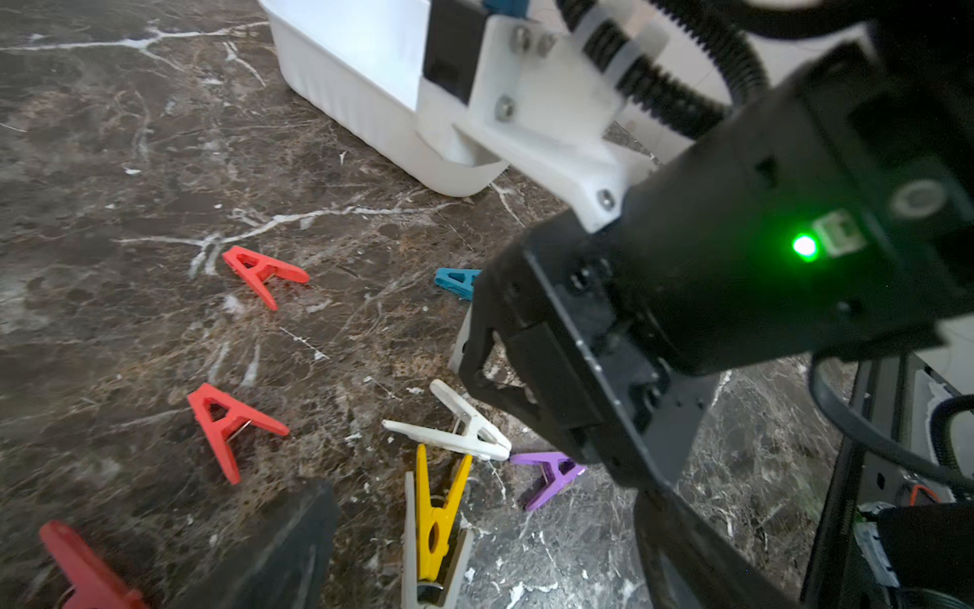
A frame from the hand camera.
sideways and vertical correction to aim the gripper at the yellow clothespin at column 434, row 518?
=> Slide 0.9 inches left and 3.1 inches down.
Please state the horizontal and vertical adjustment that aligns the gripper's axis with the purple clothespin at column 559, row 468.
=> Shift 1.9 inches right and 3.7 inches down.
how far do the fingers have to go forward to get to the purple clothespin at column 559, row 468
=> I'd say 3.3 inches.
